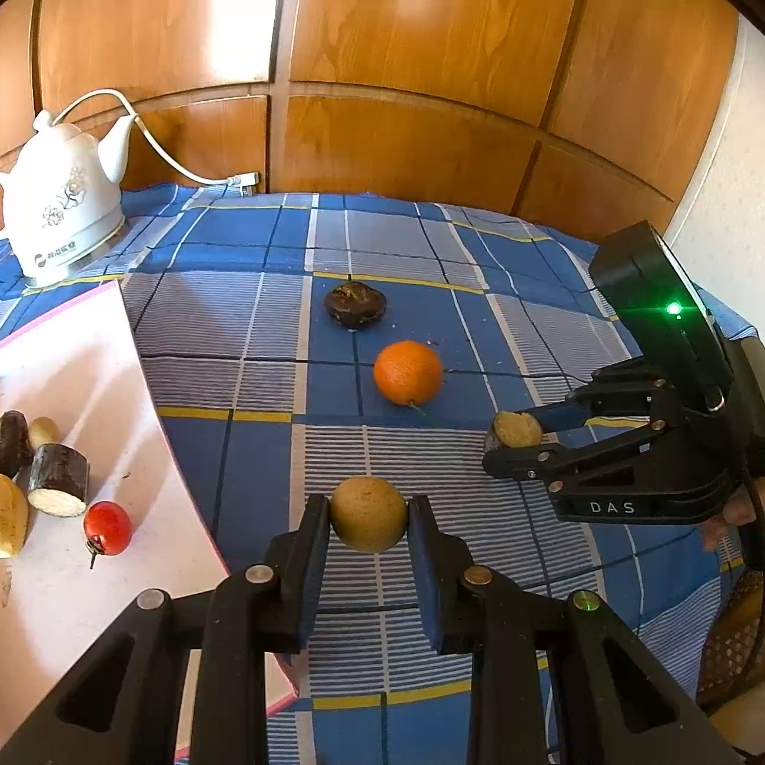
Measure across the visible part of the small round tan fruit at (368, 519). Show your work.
Actual span ≈ 2.5 cm
Opposite edges: (368, 476), (368, 552)
Span in the image = 552 − 476 = 76 px
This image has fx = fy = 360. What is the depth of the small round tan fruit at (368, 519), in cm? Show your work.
Distance from the camera = focal length × actual span ÷ span in the image = 360 × 2.5 ÷ 76 = 11.8 cm
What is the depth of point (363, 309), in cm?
25.8
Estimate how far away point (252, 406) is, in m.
0.212
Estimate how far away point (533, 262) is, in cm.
40.0
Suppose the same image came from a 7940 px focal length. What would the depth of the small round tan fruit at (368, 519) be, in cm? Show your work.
Distance from the camera = focal length × actual span ÷ span in the image = 7940 × 2.5 ÷ 76 = 261.2 cm
